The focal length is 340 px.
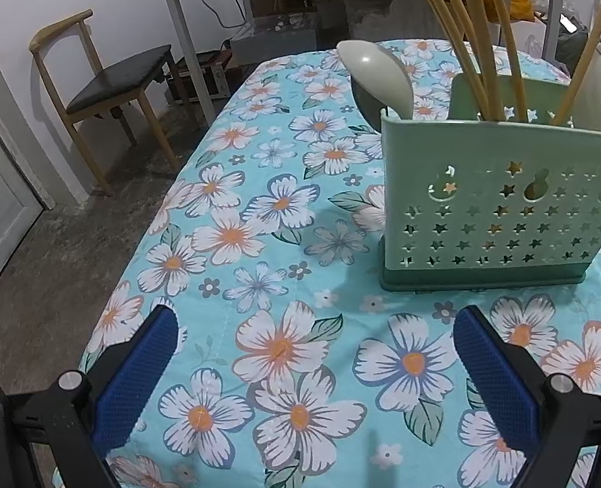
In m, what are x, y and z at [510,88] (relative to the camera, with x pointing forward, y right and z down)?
(0.172, 0.134, -0.097)

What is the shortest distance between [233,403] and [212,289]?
0.096 m

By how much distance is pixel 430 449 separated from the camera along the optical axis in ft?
0.555

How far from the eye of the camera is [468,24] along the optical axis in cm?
14.6

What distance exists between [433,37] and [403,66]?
127.7 cm

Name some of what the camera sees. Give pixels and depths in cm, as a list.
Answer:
- caddy (512, 204): 17.0 cm

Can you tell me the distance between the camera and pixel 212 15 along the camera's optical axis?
1.750m

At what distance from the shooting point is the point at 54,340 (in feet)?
2.690

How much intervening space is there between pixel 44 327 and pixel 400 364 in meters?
1.118

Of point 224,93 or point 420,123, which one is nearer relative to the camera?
point 420,123

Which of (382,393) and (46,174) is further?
(46,174)

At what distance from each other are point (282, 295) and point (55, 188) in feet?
4.569

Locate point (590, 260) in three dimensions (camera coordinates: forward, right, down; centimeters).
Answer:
(19.8, 22.8, 1.9)

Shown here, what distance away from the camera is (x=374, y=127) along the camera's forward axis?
0.635 ft

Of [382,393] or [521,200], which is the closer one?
[521,200]

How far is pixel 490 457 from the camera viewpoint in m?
0.156

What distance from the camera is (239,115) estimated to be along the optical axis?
0.437 m

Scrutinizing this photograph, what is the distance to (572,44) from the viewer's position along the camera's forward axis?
113.8 centimetres
